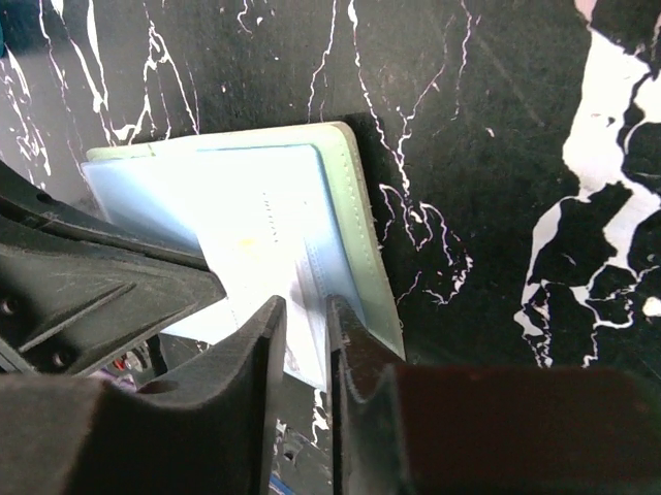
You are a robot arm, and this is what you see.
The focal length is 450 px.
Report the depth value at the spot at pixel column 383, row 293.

Around 13.7 cm

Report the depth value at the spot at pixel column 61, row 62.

Around 21.7 cm

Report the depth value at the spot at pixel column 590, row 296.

Around 10.3 cm

